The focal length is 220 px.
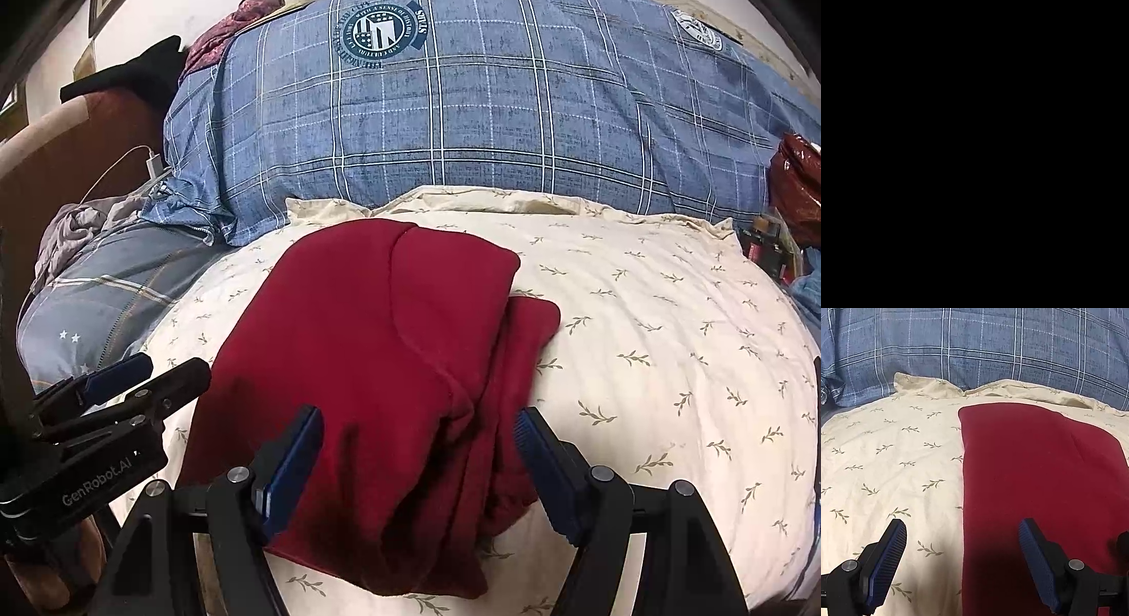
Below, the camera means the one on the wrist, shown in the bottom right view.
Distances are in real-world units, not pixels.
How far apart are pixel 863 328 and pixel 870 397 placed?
0.165 m

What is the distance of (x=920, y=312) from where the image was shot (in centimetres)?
37.3

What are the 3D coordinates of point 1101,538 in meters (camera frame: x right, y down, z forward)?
(0.102, 0.060, 0.145)

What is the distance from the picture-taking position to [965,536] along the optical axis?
0.535 ft

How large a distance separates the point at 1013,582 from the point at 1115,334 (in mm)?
602

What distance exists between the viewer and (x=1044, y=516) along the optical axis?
0.162m

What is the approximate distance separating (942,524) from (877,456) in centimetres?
13.3

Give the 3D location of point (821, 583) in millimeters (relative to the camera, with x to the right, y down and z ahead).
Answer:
(-59, 47, 59)

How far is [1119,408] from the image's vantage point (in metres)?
0.495

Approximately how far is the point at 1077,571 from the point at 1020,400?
408 mm

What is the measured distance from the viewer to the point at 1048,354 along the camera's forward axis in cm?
42.5

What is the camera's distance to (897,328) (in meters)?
0.379

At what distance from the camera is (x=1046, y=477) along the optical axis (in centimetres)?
19.0

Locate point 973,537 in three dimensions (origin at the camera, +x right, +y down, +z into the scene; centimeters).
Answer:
(0.0, 5.8, 15.9)

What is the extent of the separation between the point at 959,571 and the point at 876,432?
0.235 m

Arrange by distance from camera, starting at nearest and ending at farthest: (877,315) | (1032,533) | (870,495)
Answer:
(1032,533), (870,495), (877,315)

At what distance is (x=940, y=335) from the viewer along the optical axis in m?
0.394

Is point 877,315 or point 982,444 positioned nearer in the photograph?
point 982,444

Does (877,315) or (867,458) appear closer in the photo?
(867,458)

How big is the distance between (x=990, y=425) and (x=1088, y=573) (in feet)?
0.665

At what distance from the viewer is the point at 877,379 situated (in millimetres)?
417

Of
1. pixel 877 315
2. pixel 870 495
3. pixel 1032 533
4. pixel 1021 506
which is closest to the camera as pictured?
pixel 1032 533
